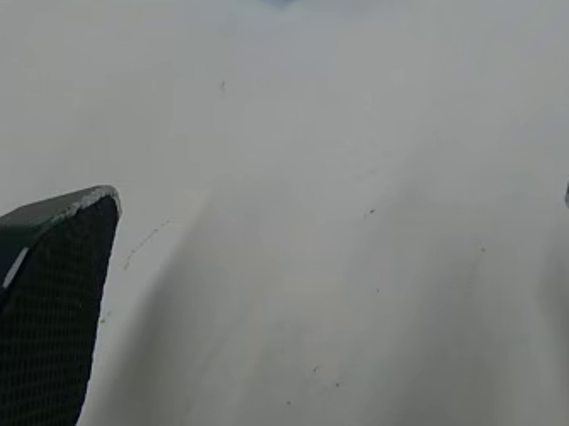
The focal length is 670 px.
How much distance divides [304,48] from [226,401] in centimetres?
9.1

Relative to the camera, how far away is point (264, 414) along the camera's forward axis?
0.381 feet

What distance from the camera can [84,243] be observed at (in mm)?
90

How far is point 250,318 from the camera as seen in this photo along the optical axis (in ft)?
0.410

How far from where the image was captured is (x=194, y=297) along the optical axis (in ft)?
0.416

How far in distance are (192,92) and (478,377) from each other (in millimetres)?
88

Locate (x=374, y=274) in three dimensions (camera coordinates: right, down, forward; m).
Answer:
(0.017, 0.012, 0.130)

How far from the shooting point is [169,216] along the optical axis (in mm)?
136

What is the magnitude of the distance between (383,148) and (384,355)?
4.7 cm

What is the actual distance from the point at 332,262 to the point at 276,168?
0.025m

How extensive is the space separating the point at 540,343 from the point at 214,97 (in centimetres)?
8.7

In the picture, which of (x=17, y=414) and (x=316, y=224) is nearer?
(x=17, y=414)

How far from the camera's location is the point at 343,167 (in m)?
0.144

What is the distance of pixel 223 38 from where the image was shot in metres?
0.168

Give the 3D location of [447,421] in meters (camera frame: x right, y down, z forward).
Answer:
(0.028, 0.035, 0.116)

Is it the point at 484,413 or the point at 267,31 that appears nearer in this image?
the point at 484,413

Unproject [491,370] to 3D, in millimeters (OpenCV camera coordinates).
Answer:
(37, 28, 120)

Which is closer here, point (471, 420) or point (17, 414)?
point (17, 414)

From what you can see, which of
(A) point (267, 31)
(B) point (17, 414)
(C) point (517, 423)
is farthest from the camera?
(A) point (267, 31)

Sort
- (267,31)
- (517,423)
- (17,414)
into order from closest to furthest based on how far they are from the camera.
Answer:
(17,414) < (517,423) < (267,31)

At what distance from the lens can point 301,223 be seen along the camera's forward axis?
13.6 cm

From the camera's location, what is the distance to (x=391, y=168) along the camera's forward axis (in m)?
0.144

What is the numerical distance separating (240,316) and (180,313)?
1.1 cm
